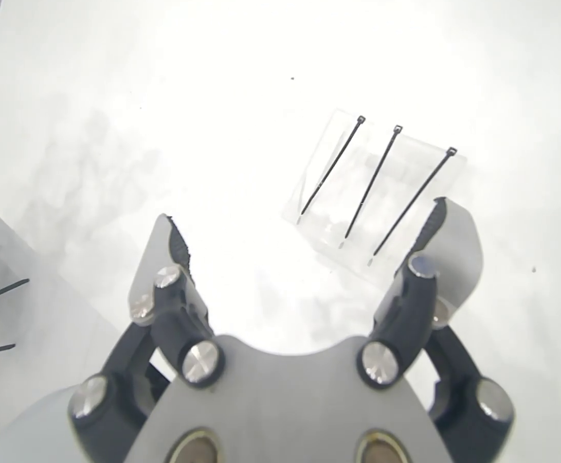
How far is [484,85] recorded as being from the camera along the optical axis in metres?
0.148

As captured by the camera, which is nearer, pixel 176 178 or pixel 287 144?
pixel 287 144

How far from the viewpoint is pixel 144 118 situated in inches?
11.01

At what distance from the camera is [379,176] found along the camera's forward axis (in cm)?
18.6

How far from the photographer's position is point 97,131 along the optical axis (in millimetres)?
314

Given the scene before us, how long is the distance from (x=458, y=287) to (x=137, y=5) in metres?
0.420

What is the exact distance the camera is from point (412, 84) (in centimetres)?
16.5

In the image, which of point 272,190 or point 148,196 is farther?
point 148,196

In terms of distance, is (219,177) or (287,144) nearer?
(287,144)

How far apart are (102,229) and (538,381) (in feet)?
1.530

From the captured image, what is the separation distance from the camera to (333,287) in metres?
0.213

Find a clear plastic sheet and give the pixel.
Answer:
[321, 160]

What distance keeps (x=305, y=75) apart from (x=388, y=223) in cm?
15.4

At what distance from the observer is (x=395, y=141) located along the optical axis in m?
0.177

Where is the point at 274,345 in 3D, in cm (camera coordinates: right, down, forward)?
(-0.3, 11.1, 24.5)

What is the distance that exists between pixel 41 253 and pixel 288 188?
41.0 cm

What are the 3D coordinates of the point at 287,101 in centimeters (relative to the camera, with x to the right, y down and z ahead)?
(0.8, -12.6, 20.8)

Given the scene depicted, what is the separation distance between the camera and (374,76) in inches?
6.90
